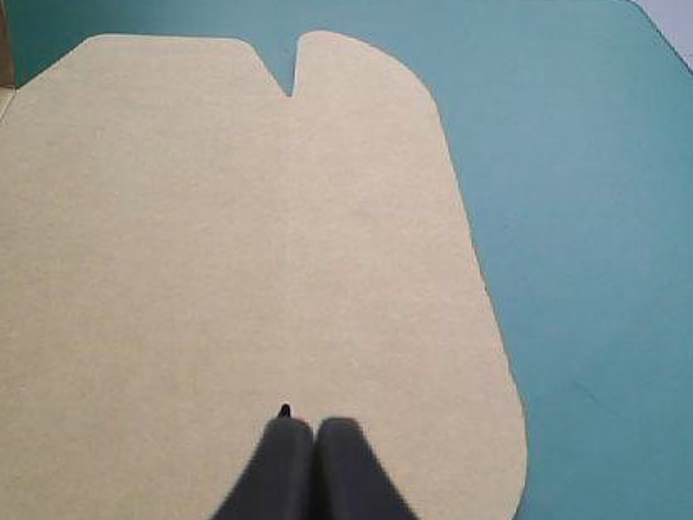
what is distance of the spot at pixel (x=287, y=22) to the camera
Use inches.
Estimated at 25.5 in.
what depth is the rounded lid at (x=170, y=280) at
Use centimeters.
Close to 39.8 cm.
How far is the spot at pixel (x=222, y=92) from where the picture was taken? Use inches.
Depth: 21.8 in.
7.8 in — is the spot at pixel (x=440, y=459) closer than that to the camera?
No
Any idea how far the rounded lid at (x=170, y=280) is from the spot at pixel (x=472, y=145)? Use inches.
Close to 8.8 in.
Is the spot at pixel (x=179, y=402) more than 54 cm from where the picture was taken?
No
